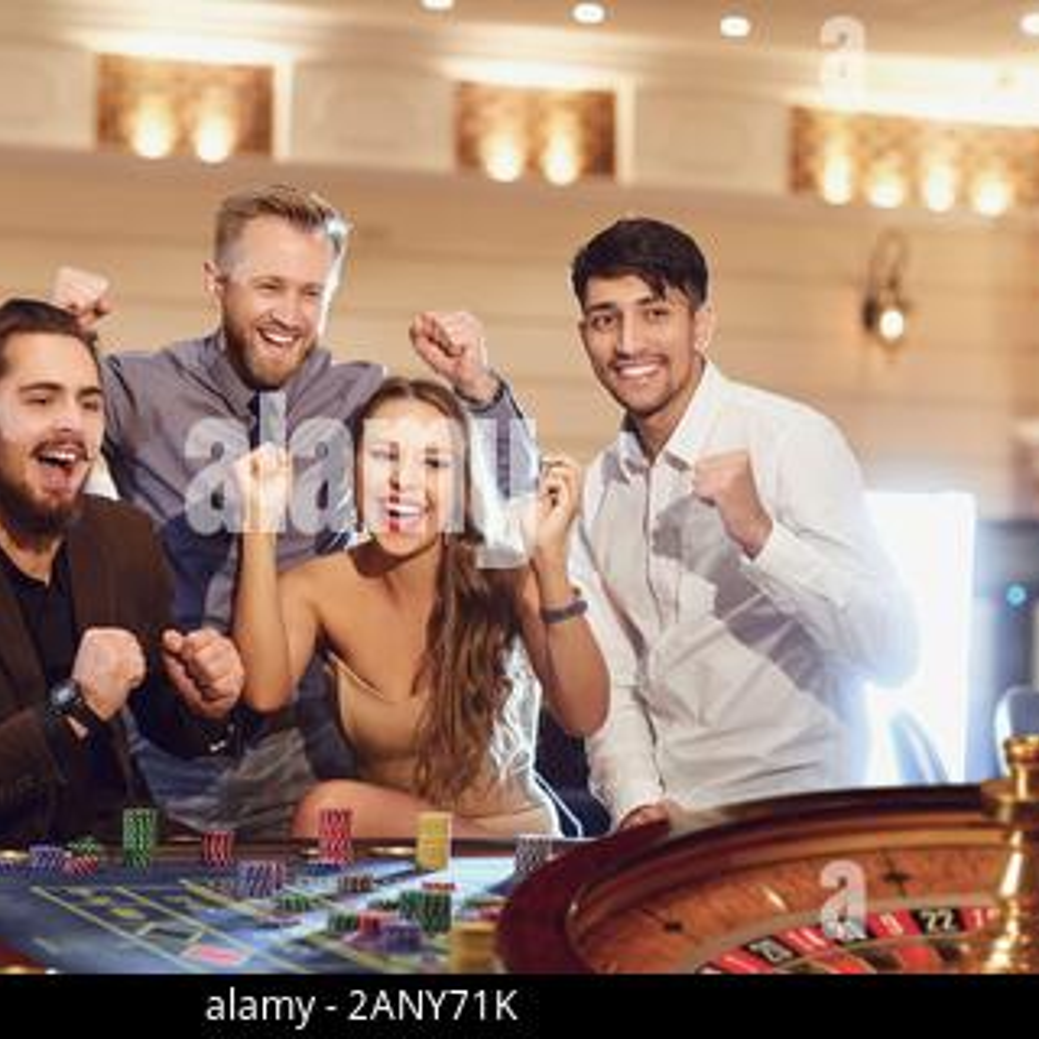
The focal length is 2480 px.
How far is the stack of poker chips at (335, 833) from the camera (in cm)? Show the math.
Endpoints: (334, 809), (336, 865)
Real size ≈ 5.5 cm
Apparent size = √((336 − 334)² + (865 − 809)²) = 56 px
Depth = focal length × real size ÷ apparent size = 2480 × 5.5 ÷ 56 = 243.6 cm
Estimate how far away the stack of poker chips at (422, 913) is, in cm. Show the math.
Endpoints: (399, 907), (452, 907)
Real size ≈ 4.2 cm
Apparent size = 452 − 399 = 53 px
Depth = focal length × real size ÷ apparent size = 2480 × 4.2 ÷ 53 = 196.5 cm
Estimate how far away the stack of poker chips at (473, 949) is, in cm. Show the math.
Endpoints: (472, 920), (472, 973)
Real size ≈ 3.4 cm
Apparent size = 973 − 920 = 53 px
Depth = focal length × real size ÷ apparent size = 2480 × 3.4 ÷ 53 = 159.1 cm
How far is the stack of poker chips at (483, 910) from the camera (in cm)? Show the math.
Endpoints: (463, 906), (502, 909)
Real size ≈ 3.4 cm
Apparent size = √((502 − 463)² + (909 − 906)²) = 39 px
Depth = focal length × real size ÷ apparent size = 2480 × 3.4 ÷ 39 = 216.2 cm
